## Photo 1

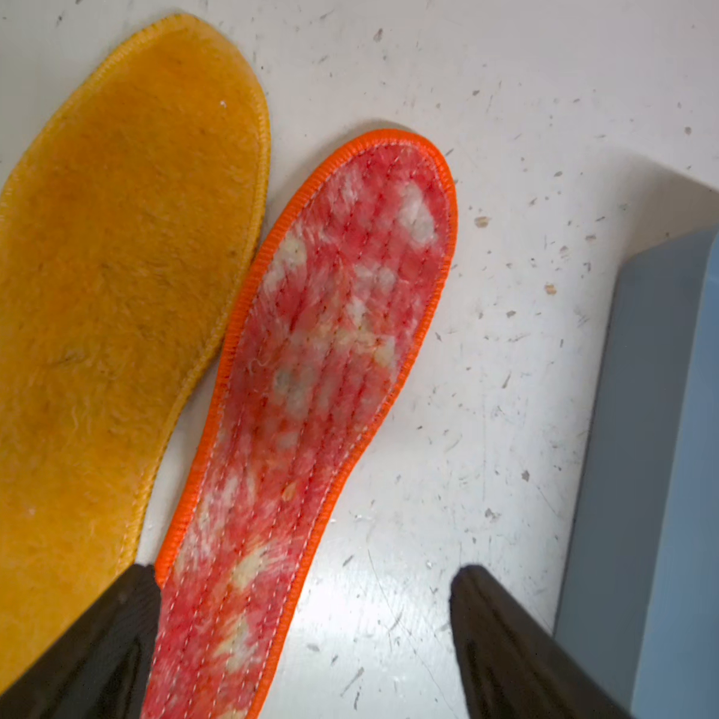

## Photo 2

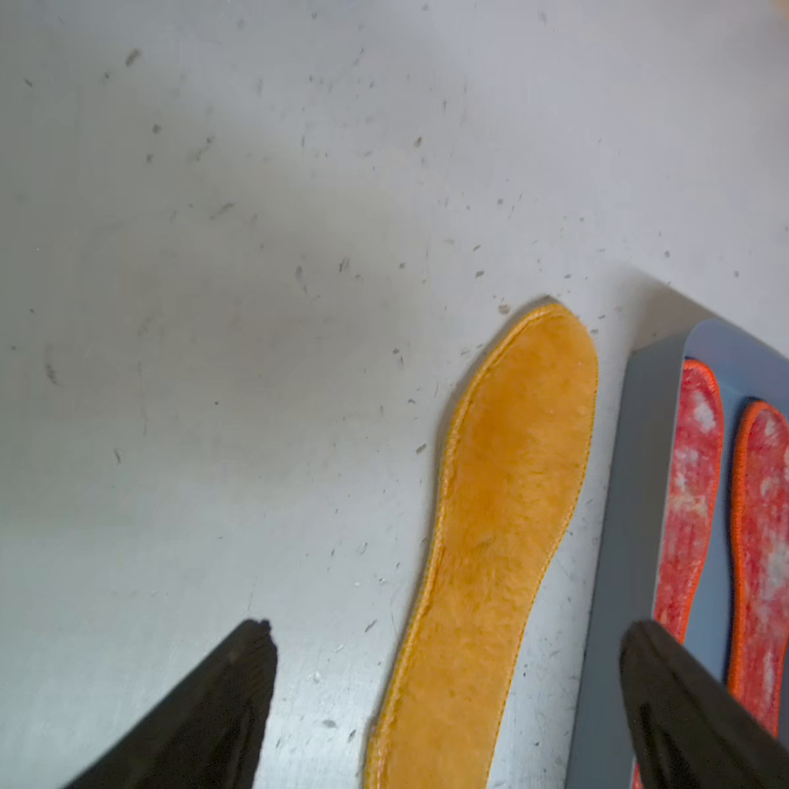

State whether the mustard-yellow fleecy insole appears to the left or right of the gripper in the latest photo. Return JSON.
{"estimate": "right"}

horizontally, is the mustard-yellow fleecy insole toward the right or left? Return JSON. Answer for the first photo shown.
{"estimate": "left"}

